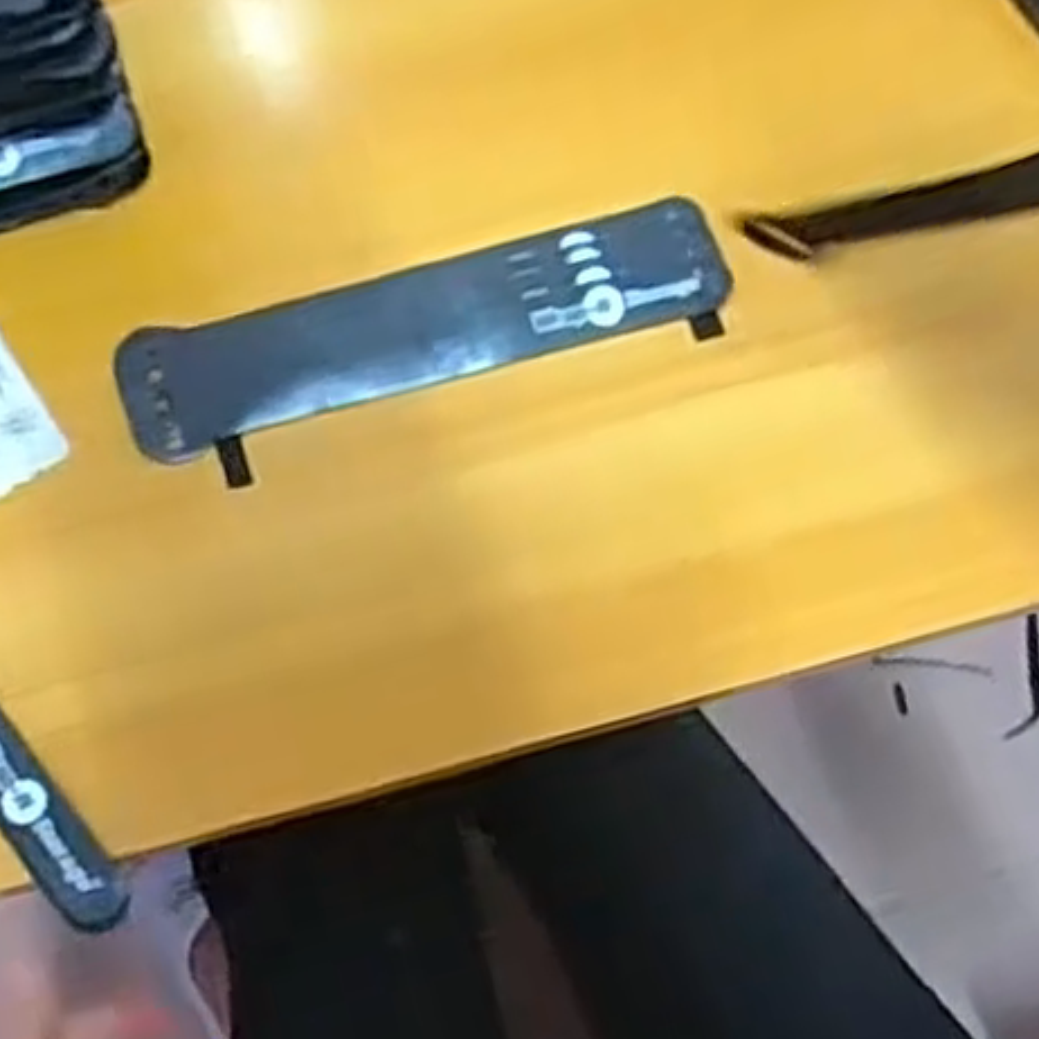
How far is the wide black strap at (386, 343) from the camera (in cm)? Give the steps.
Endpoints: (128, 425), (733, 276)
Real span ≈ 20.5 cm
Span in pixels = √((733 − 128)² + (425 − 276)²) = 623 px
Focal length ≈ 1440 px
Depth = focal length × real span / span in pixels = 1440 × 20.5 / 623 = 47.4 cm
